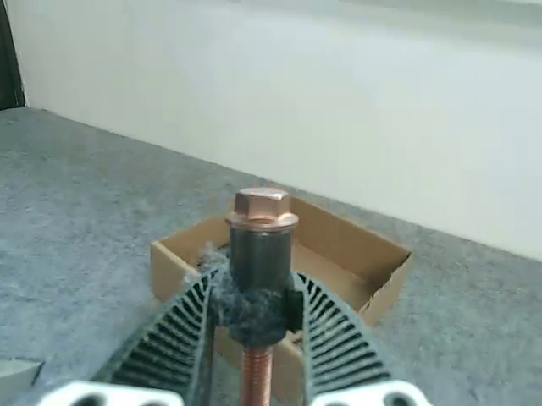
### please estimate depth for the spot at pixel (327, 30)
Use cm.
41.2

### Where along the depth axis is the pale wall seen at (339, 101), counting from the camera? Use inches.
17.3

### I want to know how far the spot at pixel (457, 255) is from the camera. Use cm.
40.9

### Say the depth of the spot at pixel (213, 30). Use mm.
469

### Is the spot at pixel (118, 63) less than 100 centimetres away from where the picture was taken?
yes

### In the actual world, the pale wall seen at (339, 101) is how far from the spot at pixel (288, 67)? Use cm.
7.3

